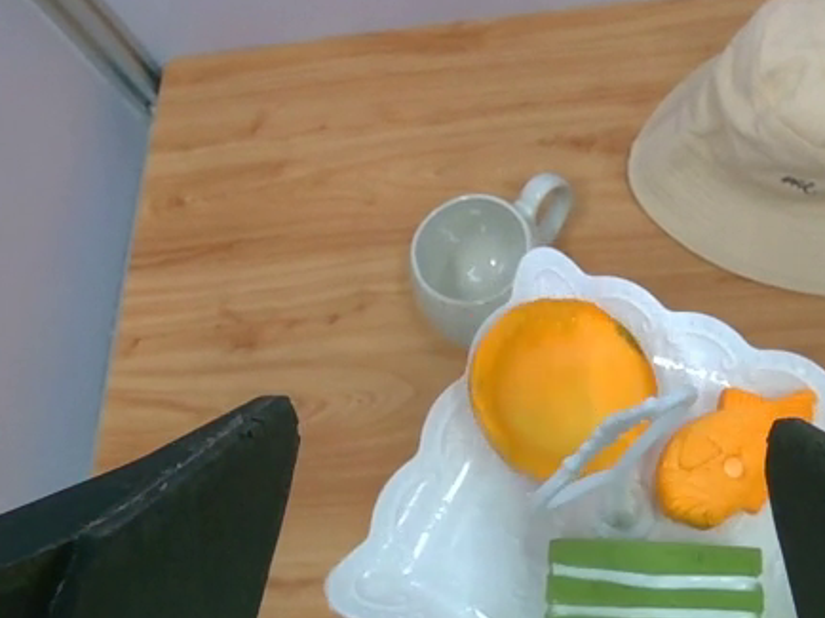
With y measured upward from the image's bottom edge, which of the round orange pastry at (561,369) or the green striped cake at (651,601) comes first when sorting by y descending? the round orange pastry
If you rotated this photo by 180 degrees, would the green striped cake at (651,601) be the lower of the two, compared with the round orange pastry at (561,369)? no
